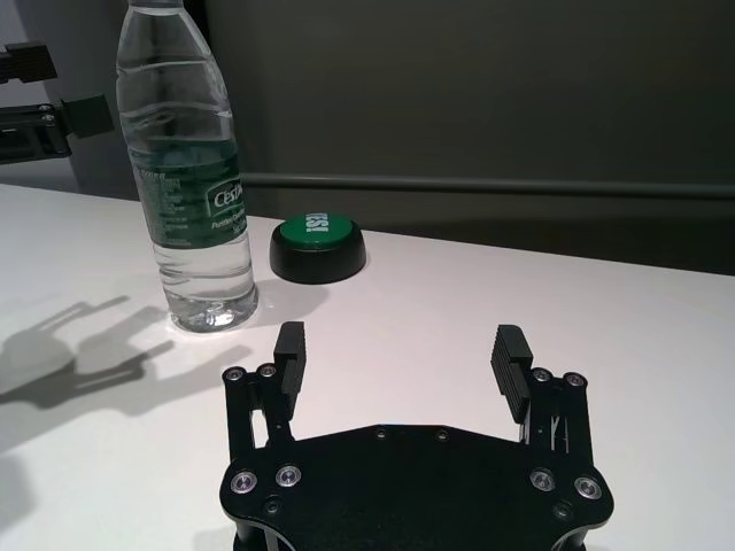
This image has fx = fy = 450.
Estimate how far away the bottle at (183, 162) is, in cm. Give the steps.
Real size: about 6.0 cm
Edges: (134, 175), (237, 150)
Size in the image = sqrt((237 - 134)^2 + (175 - 150)^2) = 106 px
Distance = focal length * real size / size in the image = 450 * 6.0 / 106 = 25.5 cm
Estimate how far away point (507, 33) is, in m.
0.723
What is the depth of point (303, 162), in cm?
89.4
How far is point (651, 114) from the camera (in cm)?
74.9
